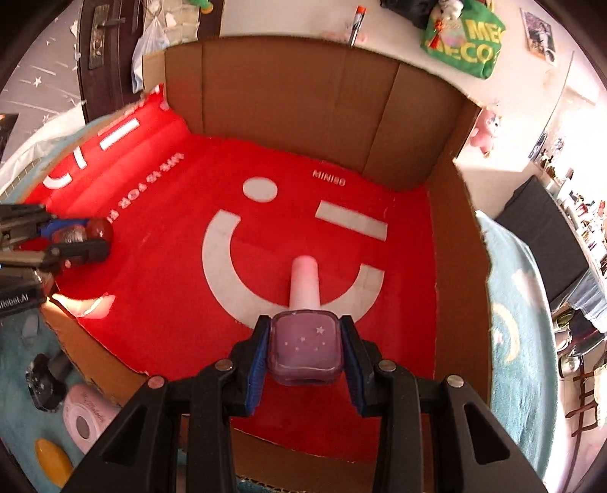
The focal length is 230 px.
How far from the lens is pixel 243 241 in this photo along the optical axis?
0.166 m

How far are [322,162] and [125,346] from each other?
0.249 metres

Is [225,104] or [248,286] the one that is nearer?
[248,286]

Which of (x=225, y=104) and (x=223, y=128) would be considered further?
(x=223, y=128)

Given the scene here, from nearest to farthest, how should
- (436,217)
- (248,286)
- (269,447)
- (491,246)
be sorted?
1. (269,447)
2. (248,286)
3. (436,217)
4. (491,246)

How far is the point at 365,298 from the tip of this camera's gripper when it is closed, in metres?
0.051

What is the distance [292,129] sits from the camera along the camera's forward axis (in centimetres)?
22.2

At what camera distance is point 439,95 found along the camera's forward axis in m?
0.140

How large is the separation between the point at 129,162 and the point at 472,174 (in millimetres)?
1372

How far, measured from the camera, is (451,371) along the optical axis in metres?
0.088

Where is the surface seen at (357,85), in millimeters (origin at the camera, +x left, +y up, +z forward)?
(-49, 164, 164)

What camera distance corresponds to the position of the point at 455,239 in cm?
12.8

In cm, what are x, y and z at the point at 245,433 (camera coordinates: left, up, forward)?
(3.0, -8.7, 9.3)

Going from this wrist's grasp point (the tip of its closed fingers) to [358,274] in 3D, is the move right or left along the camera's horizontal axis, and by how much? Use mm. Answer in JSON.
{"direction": "right", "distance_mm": 39}

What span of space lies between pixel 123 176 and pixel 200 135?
0.117 meters

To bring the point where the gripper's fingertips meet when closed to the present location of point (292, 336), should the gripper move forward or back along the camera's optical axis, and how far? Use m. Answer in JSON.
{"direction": "back", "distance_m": 0.029}

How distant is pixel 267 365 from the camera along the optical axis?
9.7cm

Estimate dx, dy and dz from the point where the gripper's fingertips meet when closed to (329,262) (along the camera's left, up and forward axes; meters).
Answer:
(-0.018, 0.037, 0.041)

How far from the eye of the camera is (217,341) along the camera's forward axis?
0.122m

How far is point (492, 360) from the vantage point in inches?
2.52

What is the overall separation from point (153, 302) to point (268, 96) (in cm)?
22.1

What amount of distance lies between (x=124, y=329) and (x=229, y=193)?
14.0 centimetres

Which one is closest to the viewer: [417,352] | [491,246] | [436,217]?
[417,352]

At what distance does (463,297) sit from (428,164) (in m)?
0.158

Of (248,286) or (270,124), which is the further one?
(270,124)

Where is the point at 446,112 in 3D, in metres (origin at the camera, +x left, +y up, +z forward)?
(-0.129, 0.137, 0.148)

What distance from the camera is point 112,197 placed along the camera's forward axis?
0.559 ft
